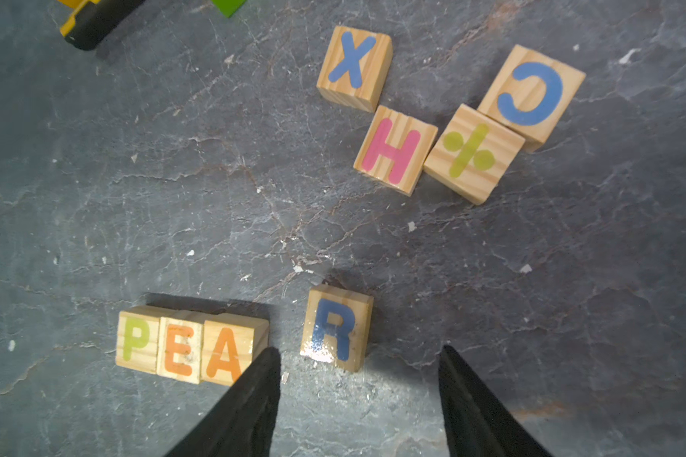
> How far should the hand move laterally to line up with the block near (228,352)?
6.8 cm left.
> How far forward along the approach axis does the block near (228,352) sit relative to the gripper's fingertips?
2.7 cm.
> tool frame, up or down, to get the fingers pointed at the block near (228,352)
Down.
